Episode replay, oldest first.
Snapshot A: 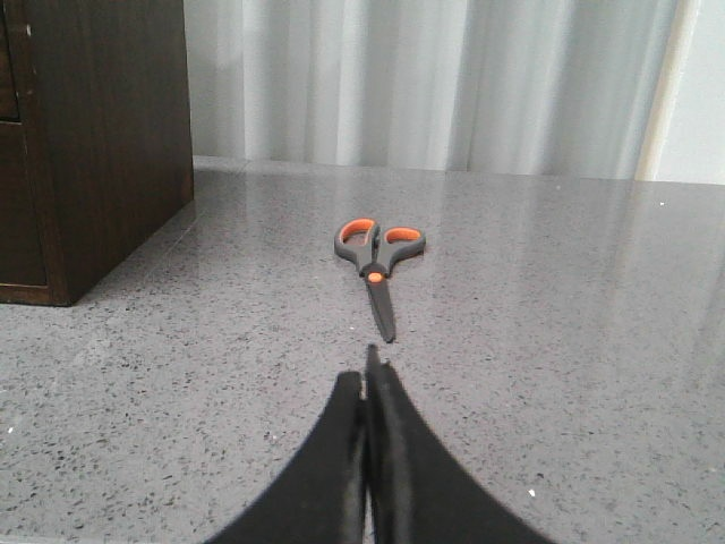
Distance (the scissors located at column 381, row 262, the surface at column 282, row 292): 0.086 metres.
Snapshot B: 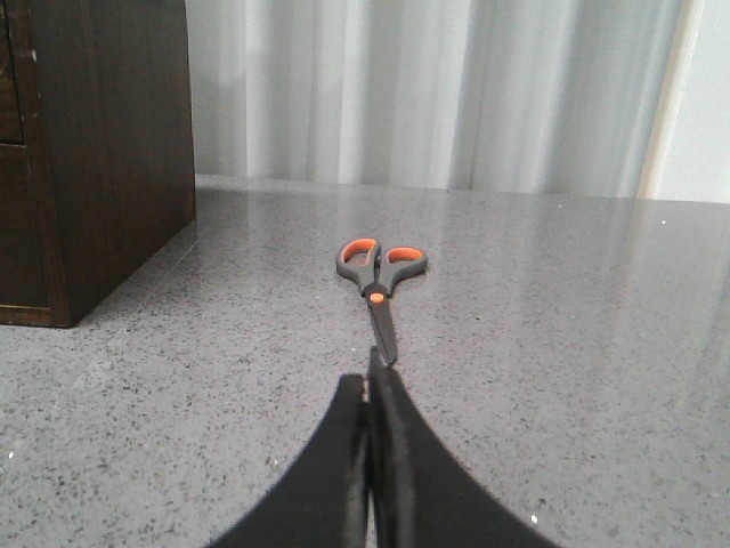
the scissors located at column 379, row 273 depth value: 0.457 metres.
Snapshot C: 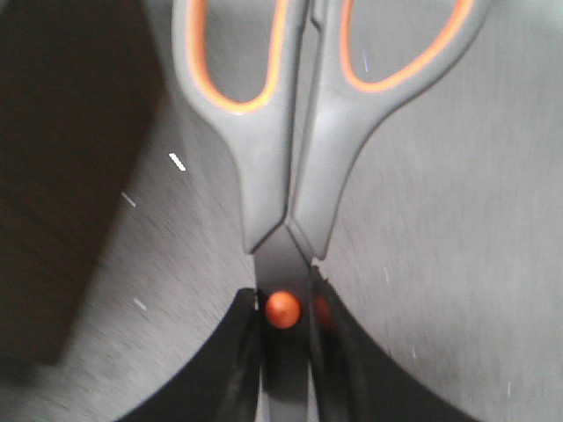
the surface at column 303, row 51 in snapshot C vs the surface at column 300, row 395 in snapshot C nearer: The surface at column 300, row 395 in snapshot C.
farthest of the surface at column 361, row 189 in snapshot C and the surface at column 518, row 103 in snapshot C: The surface at column 518, row 103 in snapshot C.
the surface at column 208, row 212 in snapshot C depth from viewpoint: 0.394 metres.
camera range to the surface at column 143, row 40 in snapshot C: 0.329 metres.
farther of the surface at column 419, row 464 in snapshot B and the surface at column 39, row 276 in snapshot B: The surface at column 39, row 276 in snapshot B.
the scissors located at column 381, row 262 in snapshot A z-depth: 0.432 metres.
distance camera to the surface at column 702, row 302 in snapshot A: 0.415 metres.
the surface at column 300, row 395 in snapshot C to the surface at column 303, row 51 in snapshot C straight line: 0.437 metres.
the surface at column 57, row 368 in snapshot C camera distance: 0.325 metres.
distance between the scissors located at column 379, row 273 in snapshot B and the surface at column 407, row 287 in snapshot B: 0.027 metres.
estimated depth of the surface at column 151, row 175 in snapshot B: 0.458 metres.
